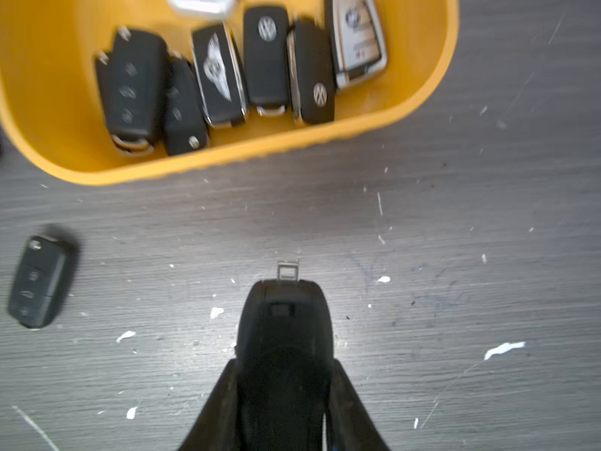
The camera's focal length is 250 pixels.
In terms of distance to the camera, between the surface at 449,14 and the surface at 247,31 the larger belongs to the surface at 247,31.
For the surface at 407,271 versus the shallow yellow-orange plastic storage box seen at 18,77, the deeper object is the surface at 407,271.
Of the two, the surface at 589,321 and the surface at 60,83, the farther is the surface at 589,321.
